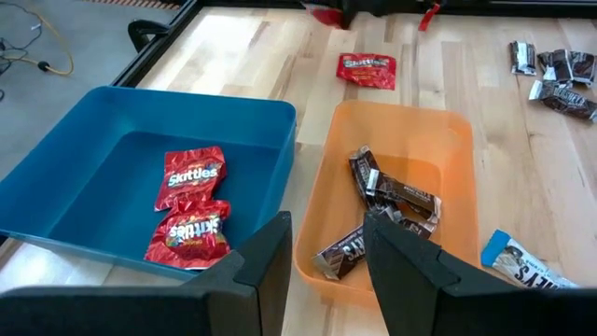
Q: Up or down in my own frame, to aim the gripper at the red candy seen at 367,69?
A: up
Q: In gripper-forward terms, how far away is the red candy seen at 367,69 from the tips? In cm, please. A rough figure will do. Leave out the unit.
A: 36
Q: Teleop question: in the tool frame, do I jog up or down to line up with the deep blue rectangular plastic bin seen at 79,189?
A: down
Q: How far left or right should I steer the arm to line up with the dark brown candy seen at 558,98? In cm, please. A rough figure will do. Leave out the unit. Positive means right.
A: +30
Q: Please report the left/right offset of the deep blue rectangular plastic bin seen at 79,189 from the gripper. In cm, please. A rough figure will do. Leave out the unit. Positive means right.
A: -27
